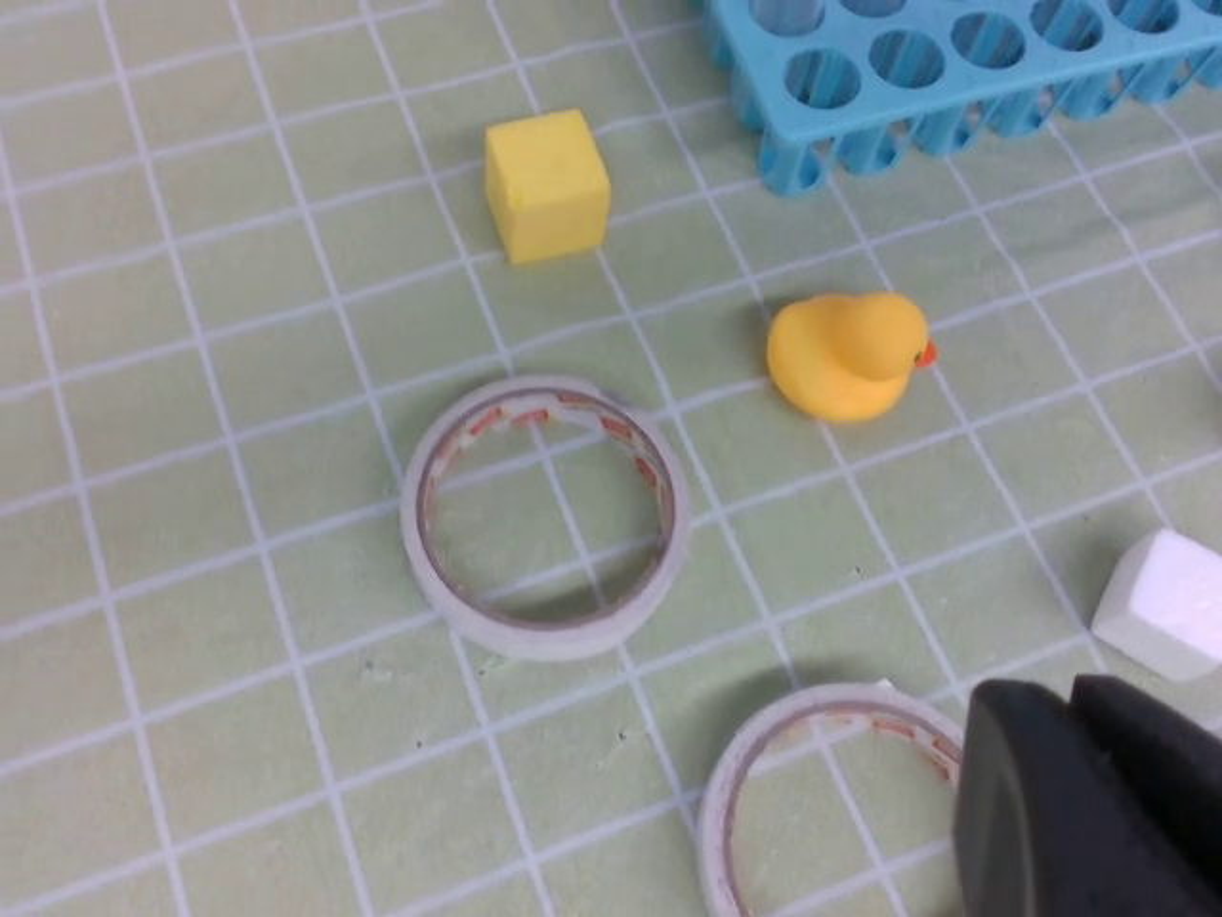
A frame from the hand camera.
> Hit the yellow duck sideways toward the farthest side edge of the frame. Which way is that, left or right?
left
> After a 180-degree roll of the camera about its lens axis, is the yellow duck pictured to the right or left of the tape roll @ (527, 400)?
left
